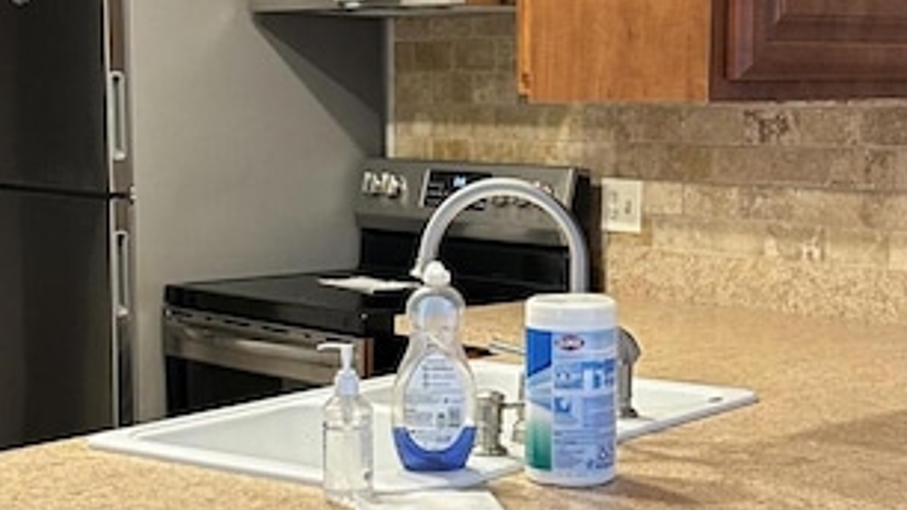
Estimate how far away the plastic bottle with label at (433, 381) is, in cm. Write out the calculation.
Opposite edges: (435, 260), (433, 476)
True size ≈ 23.2 cm
Size in the image = sqrt((435 - 433)^2 + (476 - 260)^2) = 216 px
Focal length ≈ 1820 px
Distance from the camera = focal length * true size / size in the image = 1820 * 23.2 / 216 = 195.5 cm
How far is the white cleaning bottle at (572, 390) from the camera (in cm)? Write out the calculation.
Opposite edges: (572, 293), (572, 488)
True size ≈ 21.4 cm
Size in the image = 488 - 293 = 195 px
Distance from the camera = focal length * true size / size in the image = 1820 * 21.4 / 195 = 199.7 cm
